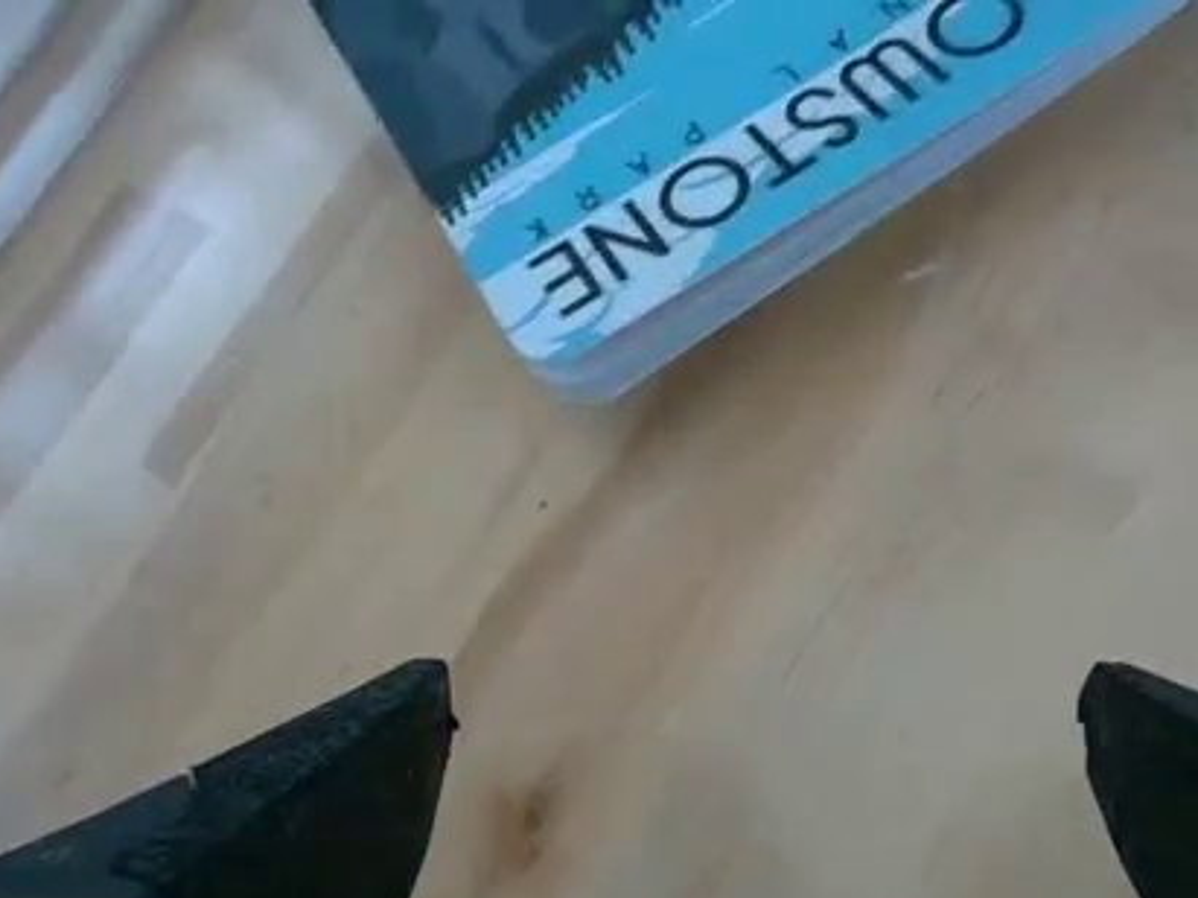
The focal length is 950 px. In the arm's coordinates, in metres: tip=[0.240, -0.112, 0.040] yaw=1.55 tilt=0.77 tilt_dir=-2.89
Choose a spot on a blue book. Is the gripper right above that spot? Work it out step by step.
Blue book: pixel (657, 147)
Going straight down, the gripper lands at: (788, 759)
Error right in the image ≈ -0.014 m
Error up in the image ≈ 0.104 m
Image right, in the arm's axes = (cos(yaw), sin(yaw)) = (cos(1.55), sin(1.55)) = (0.021, 1.000)
Image up, in the arm's axes = (-sin(yaw), cos(yaw)) = (-1.000, 0.021)
Move = error right × image right + error up × image up = -0.014 × (0.021, 1.000) + 0.104 × (-1.000, 0.021) = (-0.104, -0.012) m
Goal = tip + move = (0.240, -0.112) + (-0.104, -0.012) = (0.136, -0.124) m
Length of the move = √((-0.104)² + (-0.012)²) = 0.105 m
Lined up (within 0.02 m)? 0.105 ≥ 0.02, so no
